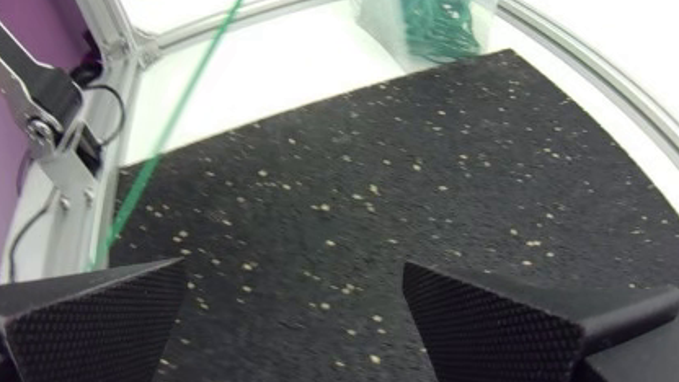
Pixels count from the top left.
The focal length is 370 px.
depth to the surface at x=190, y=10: 660 millimeters
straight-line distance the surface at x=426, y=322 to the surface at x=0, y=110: 1952 millimeters
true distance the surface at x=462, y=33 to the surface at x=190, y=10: 543 millimeters
